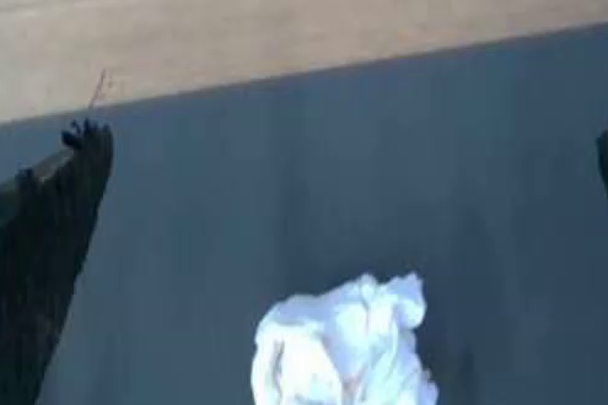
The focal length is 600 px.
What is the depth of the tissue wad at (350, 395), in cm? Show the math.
True size ≈ 4.8 cm
Edges: (253, 398), (437, 393)
Size in the image = sqrt((437 - 253)^2 + (398 - 393)^2) = 184 px
Depth = focal length * true size / size in the image = 600 * 4.8 / 184 = 15.7 cm
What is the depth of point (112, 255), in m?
0.188
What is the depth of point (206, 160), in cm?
19.8
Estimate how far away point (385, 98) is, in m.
0.202
